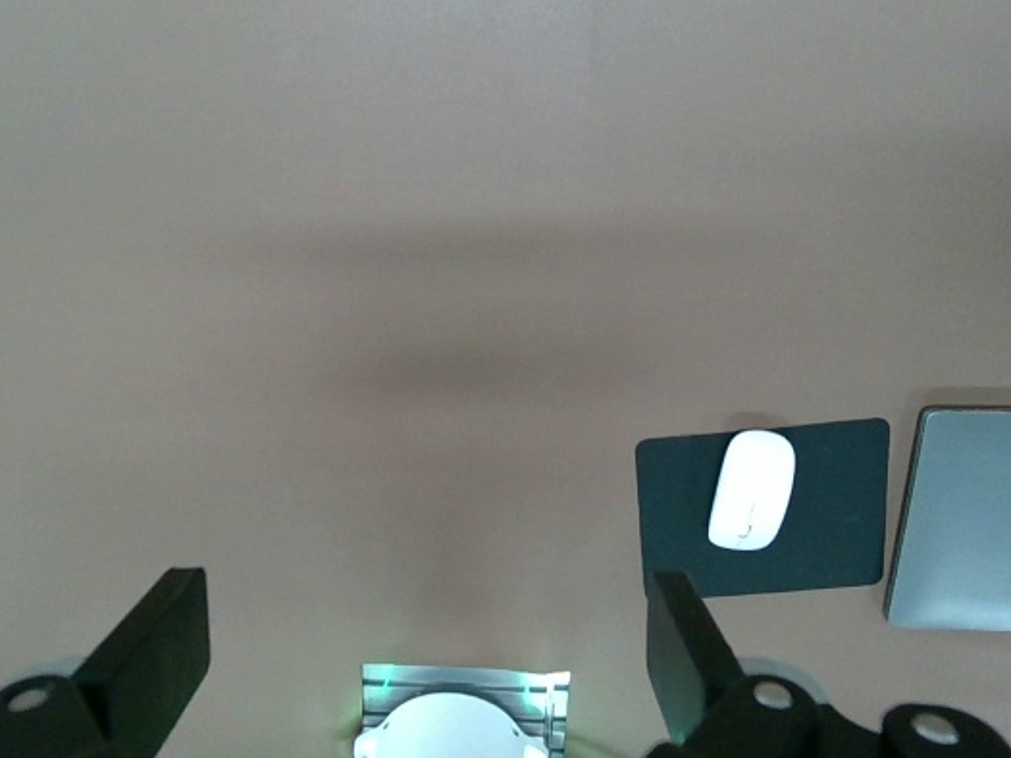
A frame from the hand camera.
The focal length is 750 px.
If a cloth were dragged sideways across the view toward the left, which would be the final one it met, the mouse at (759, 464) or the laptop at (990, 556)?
the mouse
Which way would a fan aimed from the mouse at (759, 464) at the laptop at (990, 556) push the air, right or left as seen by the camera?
right
